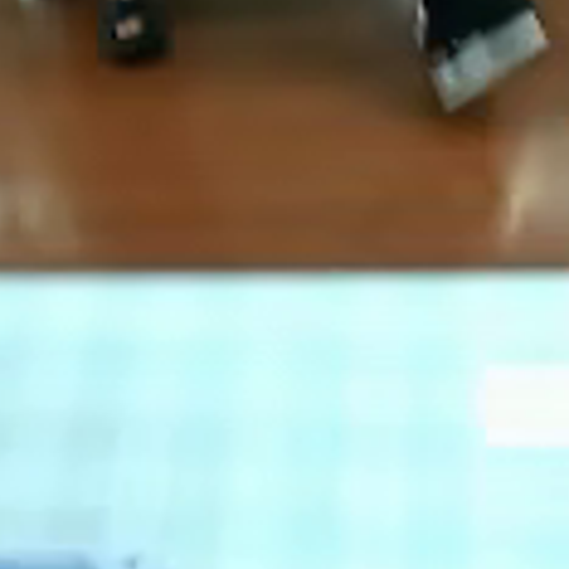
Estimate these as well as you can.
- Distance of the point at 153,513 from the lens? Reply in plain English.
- About 735 millimetres from the camera.
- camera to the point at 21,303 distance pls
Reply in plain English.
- 871 millimetres from the camera.
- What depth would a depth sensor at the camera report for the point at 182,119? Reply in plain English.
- That's 1026 millimetres.
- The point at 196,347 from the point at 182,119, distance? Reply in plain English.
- Estimated: 274 millimetres.
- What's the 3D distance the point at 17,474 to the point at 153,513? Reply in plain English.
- It's about 104 millimetres.
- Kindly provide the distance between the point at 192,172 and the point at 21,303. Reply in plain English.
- ~198 millimetres
